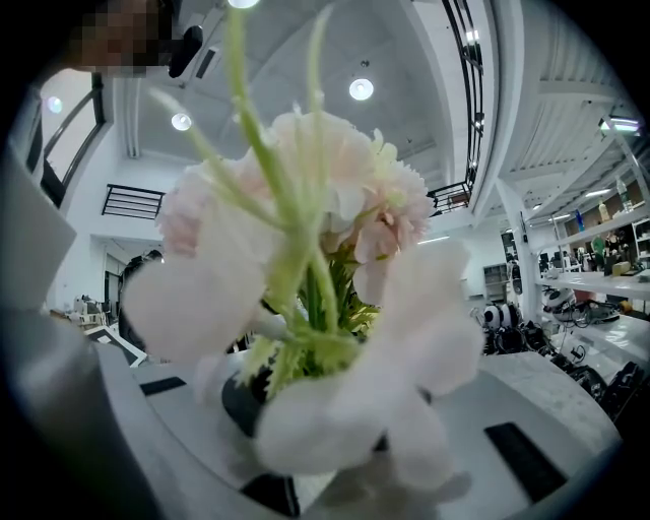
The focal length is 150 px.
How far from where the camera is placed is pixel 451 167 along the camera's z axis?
452.6cm

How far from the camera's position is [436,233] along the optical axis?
4248mm

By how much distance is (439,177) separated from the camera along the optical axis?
6.268 m

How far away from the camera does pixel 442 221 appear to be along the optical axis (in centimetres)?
398.4

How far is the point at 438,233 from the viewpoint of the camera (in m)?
4.263

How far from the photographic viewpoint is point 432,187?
279.34 inches

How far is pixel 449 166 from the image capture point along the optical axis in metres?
4.638
